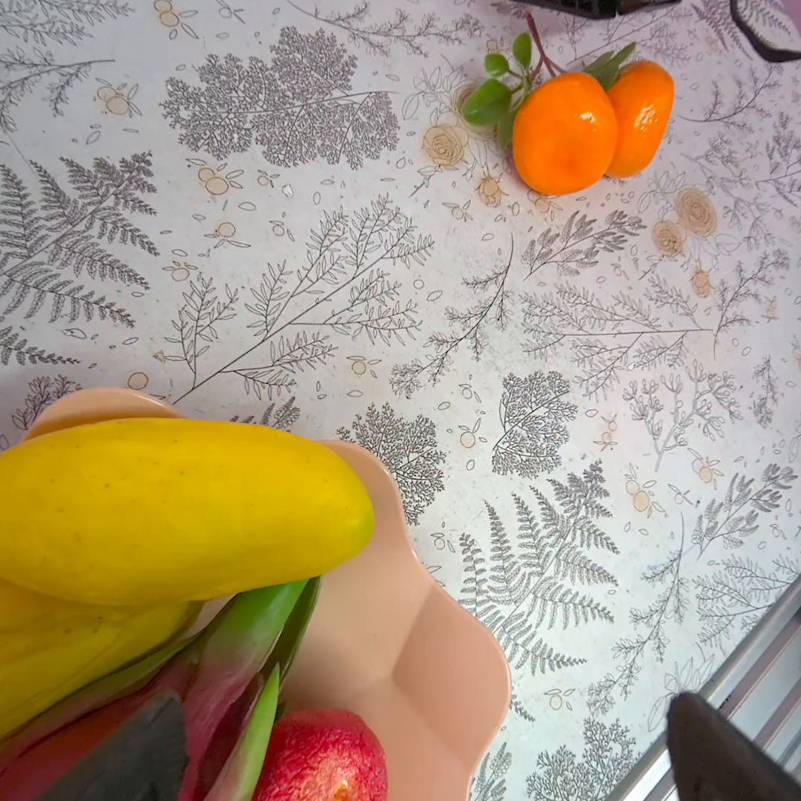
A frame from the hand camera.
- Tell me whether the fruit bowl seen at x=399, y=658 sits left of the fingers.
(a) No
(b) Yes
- b
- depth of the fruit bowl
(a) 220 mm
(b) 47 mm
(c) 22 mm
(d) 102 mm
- a
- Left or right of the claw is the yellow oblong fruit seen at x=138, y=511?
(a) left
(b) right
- a
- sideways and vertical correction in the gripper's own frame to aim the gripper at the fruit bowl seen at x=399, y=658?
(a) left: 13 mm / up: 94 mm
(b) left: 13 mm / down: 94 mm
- b
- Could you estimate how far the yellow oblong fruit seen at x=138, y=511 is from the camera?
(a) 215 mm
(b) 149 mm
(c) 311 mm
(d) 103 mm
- b
